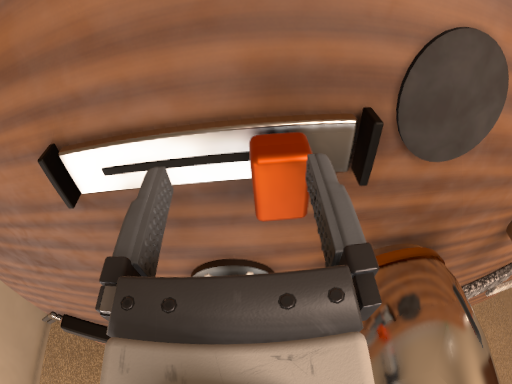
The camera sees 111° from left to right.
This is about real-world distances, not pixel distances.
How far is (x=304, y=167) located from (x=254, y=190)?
1.33 inches

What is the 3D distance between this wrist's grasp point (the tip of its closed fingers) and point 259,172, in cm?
2.0

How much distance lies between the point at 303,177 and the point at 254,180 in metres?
0.03

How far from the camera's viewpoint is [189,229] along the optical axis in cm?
26.7

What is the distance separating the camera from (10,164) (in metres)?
0.19

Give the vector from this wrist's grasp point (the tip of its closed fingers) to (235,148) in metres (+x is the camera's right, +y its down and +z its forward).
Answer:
(-0.005, -0.021, 0.055)

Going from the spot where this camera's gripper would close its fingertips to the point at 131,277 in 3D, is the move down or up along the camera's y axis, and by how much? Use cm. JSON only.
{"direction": "down", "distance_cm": 3.5}

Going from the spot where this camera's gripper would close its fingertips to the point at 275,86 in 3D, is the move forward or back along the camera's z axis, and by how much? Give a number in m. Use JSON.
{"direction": "forward", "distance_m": 0.035}

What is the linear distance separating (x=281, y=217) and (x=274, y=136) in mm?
54

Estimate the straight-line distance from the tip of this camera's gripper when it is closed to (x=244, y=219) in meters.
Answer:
0.14

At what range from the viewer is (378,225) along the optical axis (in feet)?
0.92

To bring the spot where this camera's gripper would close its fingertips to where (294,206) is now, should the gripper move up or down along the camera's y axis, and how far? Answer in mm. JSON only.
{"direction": "down", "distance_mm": 19}

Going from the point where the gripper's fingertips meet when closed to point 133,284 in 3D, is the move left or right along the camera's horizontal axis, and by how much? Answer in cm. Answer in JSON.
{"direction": "left", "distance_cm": 2.6}

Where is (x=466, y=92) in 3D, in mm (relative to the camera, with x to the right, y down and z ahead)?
(171, -81, 155)

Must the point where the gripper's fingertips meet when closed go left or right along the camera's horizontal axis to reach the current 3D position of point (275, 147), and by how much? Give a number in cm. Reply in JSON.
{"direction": "right", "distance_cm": 2.1}

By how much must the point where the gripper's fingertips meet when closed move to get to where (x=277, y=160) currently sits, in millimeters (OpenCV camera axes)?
(21, -7, 12)

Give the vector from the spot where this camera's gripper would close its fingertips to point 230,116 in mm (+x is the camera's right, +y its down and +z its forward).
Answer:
(-8, -43, 49)

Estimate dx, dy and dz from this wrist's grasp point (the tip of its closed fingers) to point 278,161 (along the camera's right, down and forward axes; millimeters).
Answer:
(22, -7, 12)

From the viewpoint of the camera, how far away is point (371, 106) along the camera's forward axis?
0.17 m

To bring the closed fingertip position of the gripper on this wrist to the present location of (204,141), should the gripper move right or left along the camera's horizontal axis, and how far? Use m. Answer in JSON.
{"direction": "left", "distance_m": 0.026}
